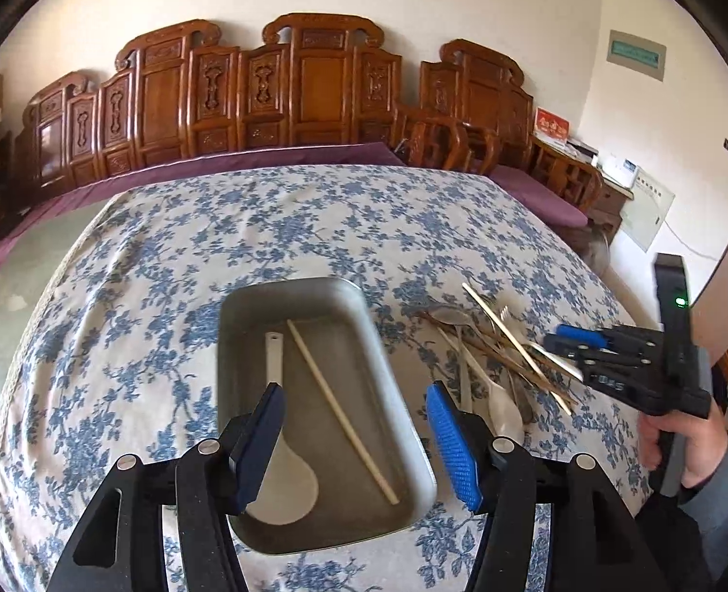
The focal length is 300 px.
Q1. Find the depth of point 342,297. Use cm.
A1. 27.7 cm

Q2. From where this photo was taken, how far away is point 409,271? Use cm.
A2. 37.9 cm

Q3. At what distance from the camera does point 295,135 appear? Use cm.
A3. 112.3 cm

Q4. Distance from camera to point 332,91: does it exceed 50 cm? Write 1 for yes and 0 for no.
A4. 1

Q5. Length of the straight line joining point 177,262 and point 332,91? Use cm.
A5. 110.8 cm

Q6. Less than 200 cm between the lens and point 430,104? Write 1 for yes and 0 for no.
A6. 1

